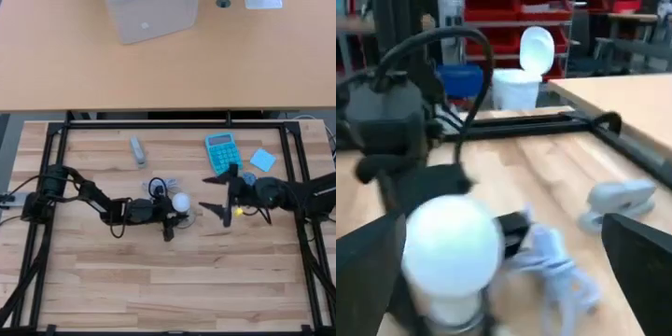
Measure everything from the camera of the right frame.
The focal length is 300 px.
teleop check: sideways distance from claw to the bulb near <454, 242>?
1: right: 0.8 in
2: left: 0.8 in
2
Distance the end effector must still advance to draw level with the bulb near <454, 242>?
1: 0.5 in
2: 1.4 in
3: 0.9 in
2
